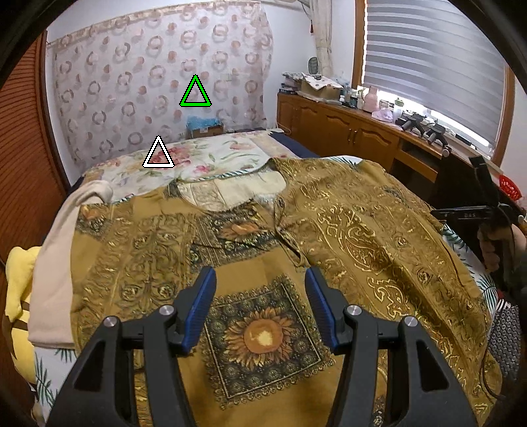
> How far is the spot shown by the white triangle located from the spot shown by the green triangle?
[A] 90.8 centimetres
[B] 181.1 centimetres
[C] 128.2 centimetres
A
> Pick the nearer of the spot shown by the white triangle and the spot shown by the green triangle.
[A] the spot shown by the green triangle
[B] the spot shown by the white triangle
B
